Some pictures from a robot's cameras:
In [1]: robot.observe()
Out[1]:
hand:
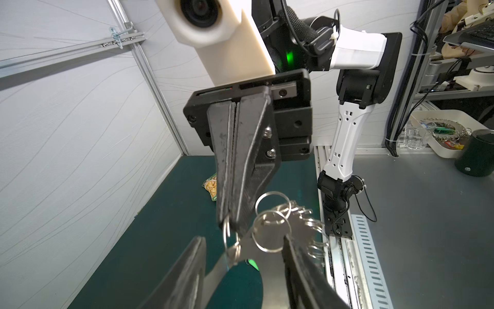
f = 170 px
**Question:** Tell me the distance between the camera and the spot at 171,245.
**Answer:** Roughly 59.4 cm from the viewpoint.

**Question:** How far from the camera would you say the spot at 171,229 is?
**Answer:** Roughly 64.0 cm from the viewpoint.

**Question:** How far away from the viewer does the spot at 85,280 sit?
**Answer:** The spot at 85,280 sits about 56.3 cm away.

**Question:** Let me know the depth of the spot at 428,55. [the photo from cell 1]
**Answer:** 51.2 cm.

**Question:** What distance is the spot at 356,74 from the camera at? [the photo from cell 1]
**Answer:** Depth: 35.8 cm.

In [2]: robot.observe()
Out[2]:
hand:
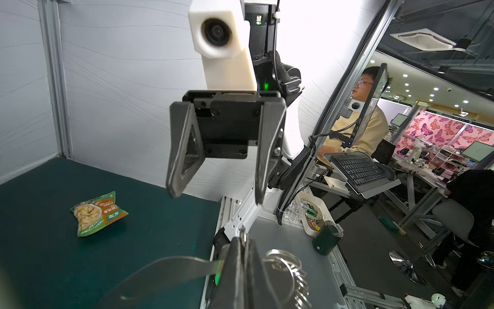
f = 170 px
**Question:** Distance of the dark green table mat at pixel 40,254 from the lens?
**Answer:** Depth: 45.3 cm.

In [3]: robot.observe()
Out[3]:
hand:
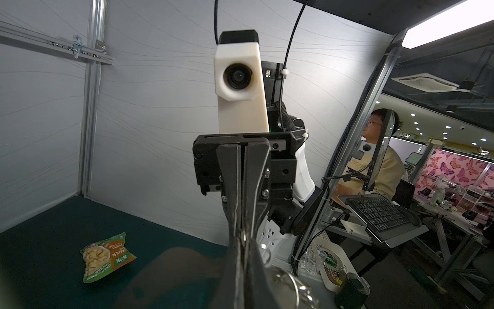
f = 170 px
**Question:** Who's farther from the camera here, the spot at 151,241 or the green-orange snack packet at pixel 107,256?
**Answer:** The spot at 151,241 lies farther out.

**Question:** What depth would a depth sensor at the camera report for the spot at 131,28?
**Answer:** Maybe 66.7 cm.

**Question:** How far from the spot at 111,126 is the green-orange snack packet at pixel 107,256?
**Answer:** About 47.7 cm apart.

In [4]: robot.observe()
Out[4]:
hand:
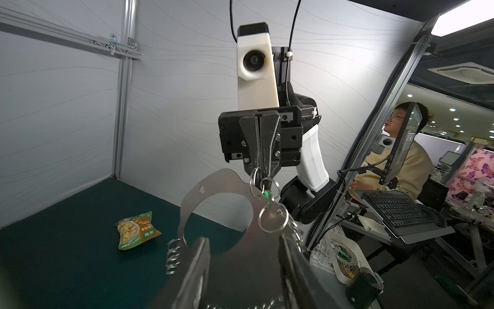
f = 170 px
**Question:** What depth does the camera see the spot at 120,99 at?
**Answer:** Depth: 80.2 cm.

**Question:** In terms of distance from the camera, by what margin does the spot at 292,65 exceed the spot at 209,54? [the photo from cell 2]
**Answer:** Something like 44.8 cm.

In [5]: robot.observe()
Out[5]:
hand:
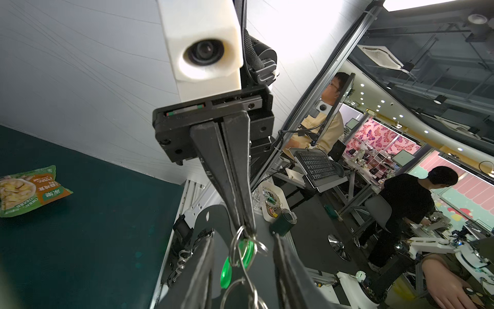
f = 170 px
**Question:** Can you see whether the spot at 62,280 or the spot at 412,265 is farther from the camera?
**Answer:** The spot at 412,265 sits farther back.

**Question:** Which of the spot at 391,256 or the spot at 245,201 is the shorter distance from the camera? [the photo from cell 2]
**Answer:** The closer one is the spot at 245,201.

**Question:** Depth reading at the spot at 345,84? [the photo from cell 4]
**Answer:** Estimated at 61.6 cm.

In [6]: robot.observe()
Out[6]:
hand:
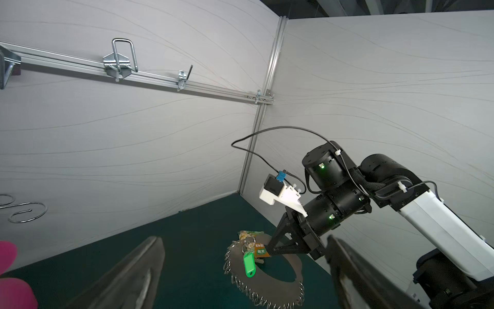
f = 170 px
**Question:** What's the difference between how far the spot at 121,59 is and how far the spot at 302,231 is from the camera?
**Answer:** Just about 13.7 cm.

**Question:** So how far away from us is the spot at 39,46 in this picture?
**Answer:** I'd say 38.6 cm.

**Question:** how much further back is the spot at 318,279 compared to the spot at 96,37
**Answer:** Close to 25.1 cm.

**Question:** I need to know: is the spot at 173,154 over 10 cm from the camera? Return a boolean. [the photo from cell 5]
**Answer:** true

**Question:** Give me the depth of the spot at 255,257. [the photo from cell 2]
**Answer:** It's about 7.7 cm away.

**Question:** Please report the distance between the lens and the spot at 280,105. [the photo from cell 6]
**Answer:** 92.1 cm, roughly.

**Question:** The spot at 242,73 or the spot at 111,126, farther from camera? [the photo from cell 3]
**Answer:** The spot at 111,126 lies farther out.

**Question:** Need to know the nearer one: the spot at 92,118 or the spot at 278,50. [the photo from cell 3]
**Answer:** Going with the spot at 278,50.

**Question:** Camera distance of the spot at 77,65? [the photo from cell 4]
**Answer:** It's roughly 60.1 cm from the lens.

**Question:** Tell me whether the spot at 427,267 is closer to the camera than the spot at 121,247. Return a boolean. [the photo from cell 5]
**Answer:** false

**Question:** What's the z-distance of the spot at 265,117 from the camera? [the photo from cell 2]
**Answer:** I'd estimate 15.2 cm.

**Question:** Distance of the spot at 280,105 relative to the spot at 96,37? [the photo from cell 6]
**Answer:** They're about 74.5 cm apart.

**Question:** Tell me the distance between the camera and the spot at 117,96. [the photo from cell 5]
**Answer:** The depth is 62.8 cm.

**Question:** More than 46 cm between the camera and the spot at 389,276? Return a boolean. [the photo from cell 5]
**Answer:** true

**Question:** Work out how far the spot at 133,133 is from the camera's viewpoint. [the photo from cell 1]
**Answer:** Approximately 75.5 cm.

